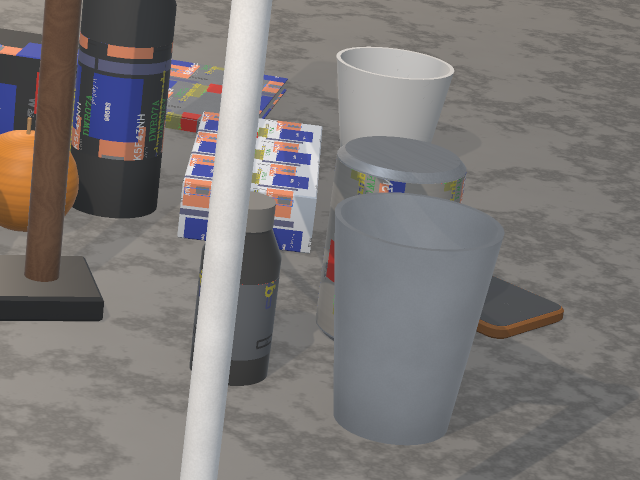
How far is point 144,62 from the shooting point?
1.253 metres

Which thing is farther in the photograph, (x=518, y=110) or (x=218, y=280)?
(x=518, y=110)

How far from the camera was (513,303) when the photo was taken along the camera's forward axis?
47.35 inches

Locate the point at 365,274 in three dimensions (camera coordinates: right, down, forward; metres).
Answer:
(0.023, 0.017, 0.980)

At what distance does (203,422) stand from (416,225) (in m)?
0.328

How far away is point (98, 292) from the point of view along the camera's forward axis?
44.08 inches

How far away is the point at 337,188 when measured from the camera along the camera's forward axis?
1.110 metres

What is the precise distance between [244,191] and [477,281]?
295 millimetres

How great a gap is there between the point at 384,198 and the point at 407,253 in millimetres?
80

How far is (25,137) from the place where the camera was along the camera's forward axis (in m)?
1.221

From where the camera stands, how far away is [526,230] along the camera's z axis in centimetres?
136.3

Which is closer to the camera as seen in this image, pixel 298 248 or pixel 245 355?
pixel 245 355

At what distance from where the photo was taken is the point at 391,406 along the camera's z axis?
1003 millimetres

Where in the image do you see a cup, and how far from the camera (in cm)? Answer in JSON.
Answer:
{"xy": [406, 310], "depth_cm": 97.8}

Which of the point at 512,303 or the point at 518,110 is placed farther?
the point at 518,110

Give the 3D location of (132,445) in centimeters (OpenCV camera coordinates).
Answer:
(-9.3, 10.2, 97.6)

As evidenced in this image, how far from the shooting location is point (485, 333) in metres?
1.168

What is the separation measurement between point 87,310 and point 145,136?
7.62 inches
